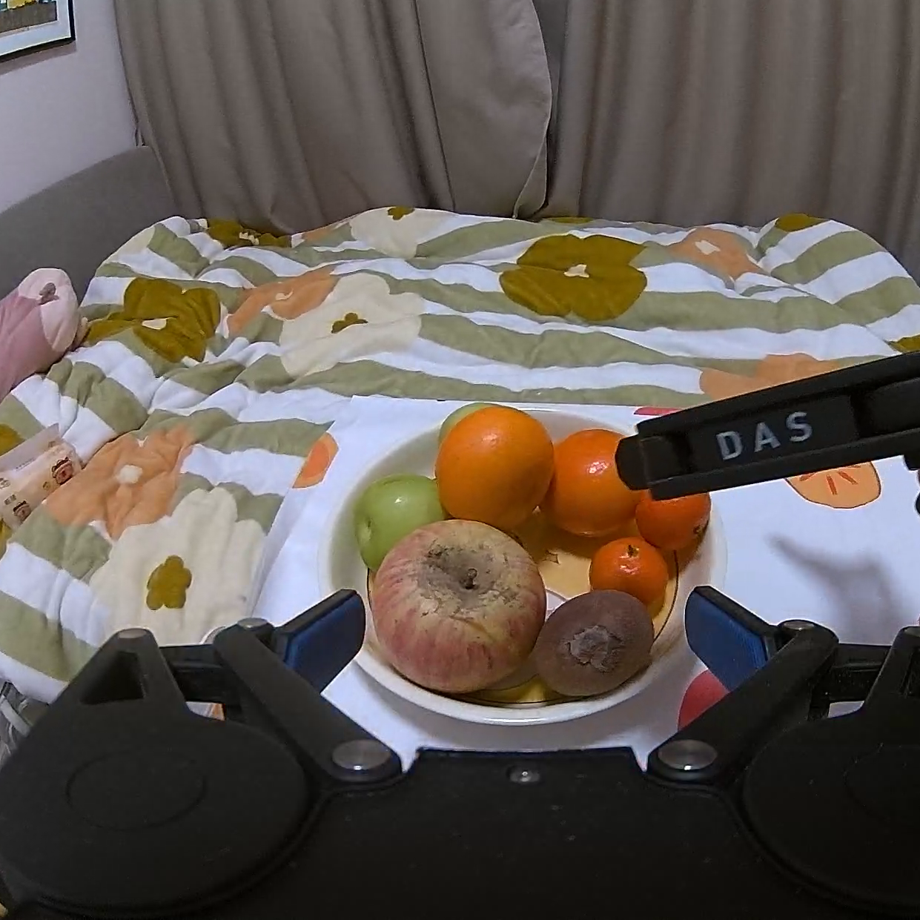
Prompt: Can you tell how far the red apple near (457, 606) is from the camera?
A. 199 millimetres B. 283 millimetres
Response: A. 199 millimetres

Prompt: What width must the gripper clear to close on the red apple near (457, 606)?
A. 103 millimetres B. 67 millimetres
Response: B. 67 millimetres

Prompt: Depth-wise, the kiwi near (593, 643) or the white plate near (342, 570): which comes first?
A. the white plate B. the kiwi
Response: B. the kiwi

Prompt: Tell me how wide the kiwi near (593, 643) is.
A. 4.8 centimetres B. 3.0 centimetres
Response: A. 4.8 centimetres

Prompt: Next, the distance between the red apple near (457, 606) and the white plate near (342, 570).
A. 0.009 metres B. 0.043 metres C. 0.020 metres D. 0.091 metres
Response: D. 0.091 metres

